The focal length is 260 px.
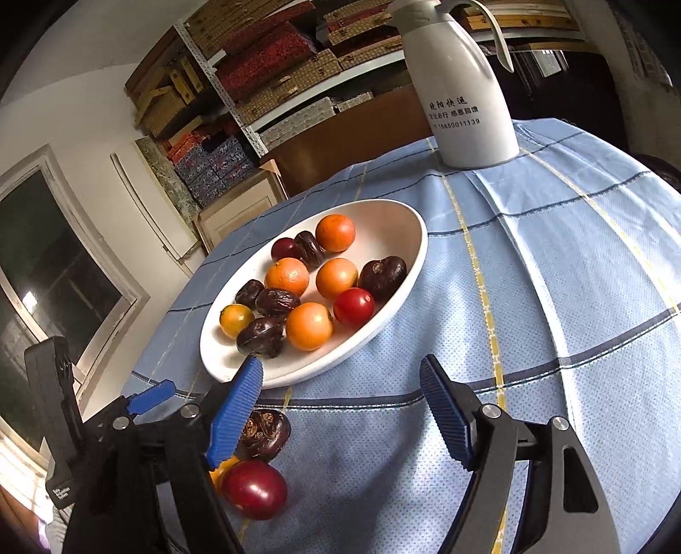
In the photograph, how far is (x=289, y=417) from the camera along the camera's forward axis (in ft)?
0.583

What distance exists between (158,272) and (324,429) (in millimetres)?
1471

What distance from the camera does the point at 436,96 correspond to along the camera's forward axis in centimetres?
28.3

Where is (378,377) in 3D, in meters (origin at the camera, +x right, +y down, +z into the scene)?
(0.024, 0.059, 0.170)

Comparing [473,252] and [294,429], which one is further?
[473,252]

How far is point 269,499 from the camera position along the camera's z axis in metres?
0.109

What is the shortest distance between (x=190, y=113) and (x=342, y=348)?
173.4 cm

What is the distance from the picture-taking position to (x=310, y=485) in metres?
0.128

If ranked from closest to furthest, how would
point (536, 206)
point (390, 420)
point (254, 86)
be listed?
point (390, 420), point (536, 206), point (254, 86)

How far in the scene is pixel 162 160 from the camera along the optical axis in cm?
122.6

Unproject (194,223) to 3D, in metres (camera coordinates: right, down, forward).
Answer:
(-0.923, -0.420, 1.408)

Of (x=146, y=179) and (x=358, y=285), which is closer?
(x=358, y=285)

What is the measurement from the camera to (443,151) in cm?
36.5

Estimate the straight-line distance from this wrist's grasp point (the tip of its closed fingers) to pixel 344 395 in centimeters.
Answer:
5.5

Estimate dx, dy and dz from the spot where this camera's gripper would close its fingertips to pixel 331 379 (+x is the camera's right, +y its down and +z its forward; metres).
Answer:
(-0.009, 0.029, 0.058)

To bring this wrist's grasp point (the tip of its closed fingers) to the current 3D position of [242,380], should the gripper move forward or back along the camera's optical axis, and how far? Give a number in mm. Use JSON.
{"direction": "back", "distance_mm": 35}

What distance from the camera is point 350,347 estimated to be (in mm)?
154

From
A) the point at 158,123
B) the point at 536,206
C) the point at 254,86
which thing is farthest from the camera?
the point at 158,123

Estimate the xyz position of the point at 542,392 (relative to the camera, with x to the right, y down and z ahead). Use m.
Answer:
(0.110, 0.056, 0.105)

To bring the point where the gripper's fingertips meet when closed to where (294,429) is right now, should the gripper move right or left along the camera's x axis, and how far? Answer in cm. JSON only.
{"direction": "left", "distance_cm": 3.6}

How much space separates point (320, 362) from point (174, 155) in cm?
178.4

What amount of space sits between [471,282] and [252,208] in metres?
1.300

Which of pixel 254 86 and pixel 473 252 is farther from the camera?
pixel 254 86

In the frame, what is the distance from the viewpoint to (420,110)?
0.903 meters

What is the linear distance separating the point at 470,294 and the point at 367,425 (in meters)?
0.120

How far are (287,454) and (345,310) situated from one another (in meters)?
0.112

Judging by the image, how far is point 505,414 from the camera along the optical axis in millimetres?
66
